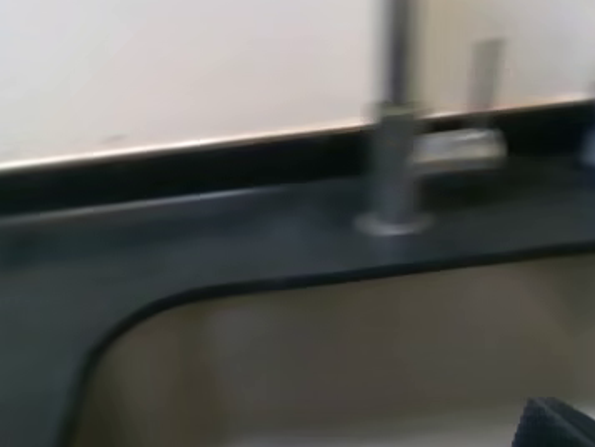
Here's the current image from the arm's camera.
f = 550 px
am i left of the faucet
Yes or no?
yes
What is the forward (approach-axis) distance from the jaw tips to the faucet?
308 mm
